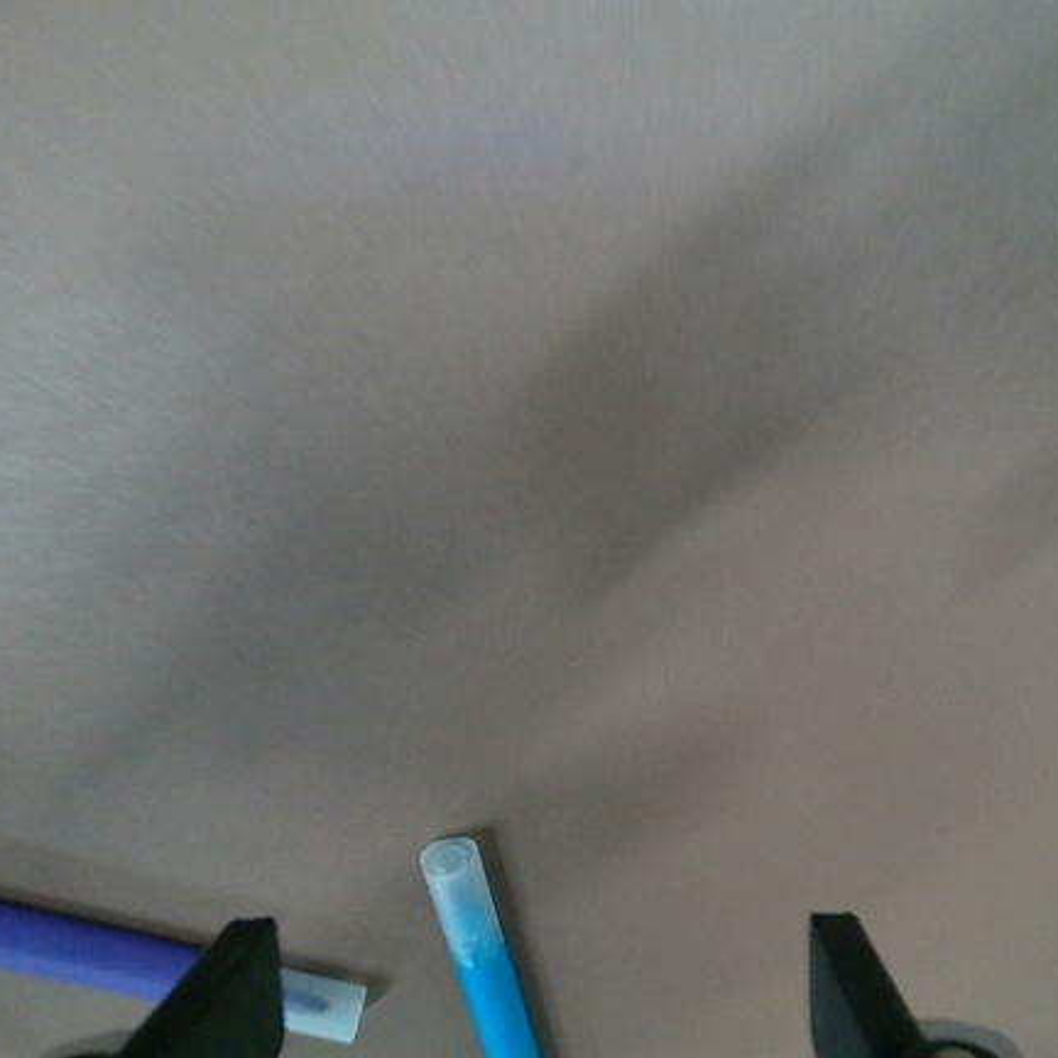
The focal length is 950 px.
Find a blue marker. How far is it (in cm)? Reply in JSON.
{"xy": [495, 1017], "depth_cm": 27.2}
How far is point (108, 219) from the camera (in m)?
0.176
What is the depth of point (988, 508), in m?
0.213
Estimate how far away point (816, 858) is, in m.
0.264
